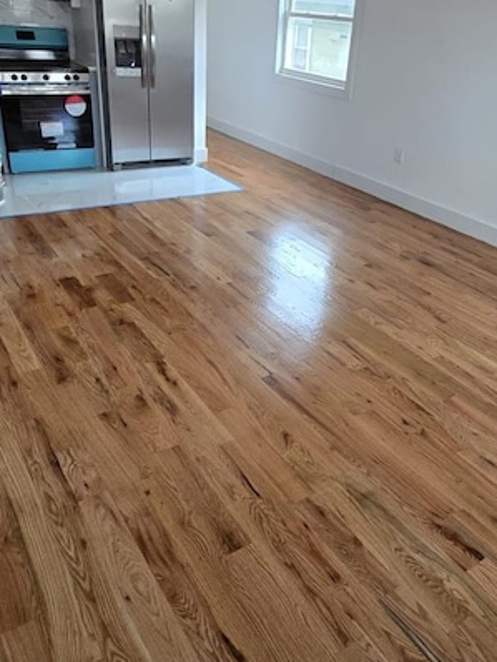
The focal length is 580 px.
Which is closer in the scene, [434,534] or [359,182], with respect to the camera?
[434,534]

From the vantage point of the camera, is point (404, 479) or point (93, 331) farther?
point (93, 331)

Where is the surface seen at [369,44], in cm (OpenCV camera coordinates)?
(108, -256, 494)

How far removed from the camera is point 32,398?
242cm

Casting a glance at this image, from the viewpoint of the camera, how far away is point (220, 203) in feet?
15.5

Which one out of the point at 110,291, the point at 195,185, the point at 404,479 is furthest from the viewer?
the point at 195,185

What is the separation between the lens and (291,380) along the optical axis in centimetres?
264

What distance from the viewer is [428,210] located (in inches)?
190

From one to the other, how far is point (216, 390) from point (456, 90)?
3.31m

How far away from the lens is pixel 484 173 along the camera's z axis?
170 inches

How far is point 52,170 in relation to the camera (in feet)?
16.7

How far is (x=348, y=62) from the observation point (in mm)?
5215

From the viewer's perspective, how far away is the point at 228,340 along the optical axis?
9.53ft

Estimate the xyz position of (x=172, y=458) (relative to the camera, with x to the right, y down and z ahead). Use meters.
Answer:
(-0.27, 0.45, 2.16)

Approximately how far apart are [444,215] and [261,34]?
10.2 feet

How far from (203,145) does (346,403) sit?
3.96 m

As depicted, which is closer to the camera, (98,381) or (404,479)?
(404,479)

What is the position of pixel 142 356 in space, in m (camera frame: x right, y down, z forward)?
(-0.49, 0.11, 2.73)

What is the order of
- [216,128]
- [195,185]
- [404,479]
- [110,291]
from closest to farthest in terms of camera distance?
[404,479] < [110,291] < [195,185] < [216,128]

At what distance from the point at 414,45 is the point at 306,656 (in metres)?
4.55

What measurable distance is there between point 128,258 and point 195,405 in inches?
61.7

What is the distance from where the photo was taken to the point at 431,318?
3240 millimetres

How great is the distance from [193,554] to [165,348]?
1.18 metres
